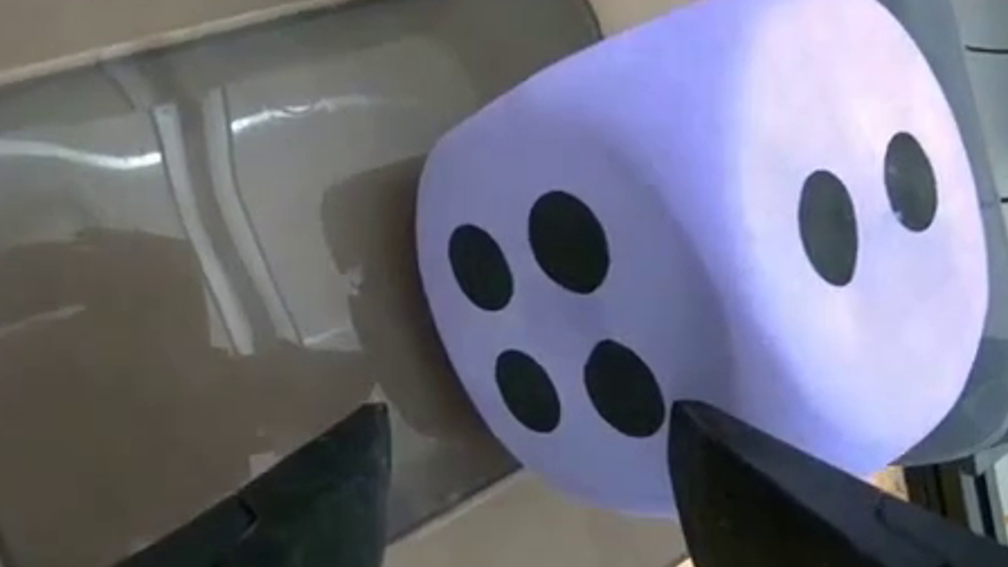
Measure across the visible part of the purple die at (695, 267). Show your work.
Physical size ≈ 10.7 cm
Edges: (445, 345), (974, 182)
Size in the image = √((974 − 445)² + (345 − 182)²) = 554 px
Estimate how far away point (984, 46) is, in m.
1.707
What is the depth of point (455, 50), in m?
0.182
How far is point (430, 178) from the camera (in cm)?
15.2
